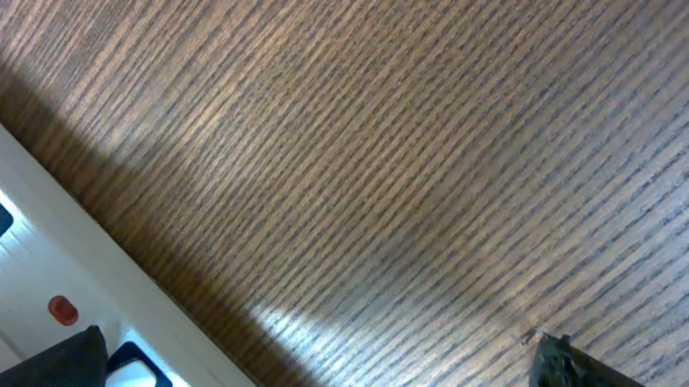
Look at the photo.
Looking at this photo, what's the depth of the spot at pixel x=619, y=383, in centimeters? Just the number.
7.3

i need the depth for the spot at pixel x=345, y=135
(in centimeters) Just the number.
10.3

Estimate depth: the spot at pixel x=601, y=207. (in centimeters) Just the number.
9.6

Quick one: depth of the spot at pixel x=469, y=375, in centimeters? Just the number.
10.6

Give the depth of the spot at pixel x=613, y=243 relative to the camera. (in centimeters) Just the number.
9.6

Tell me the distance from the viewpoint to the spot at pixel x=560, y=276. (in centimeters) Just the number.
9.9

how far the spot at pixel x=601, y=207 from the spot at pixel x=23, y=236
(in centimeters) Just the number.
12.9

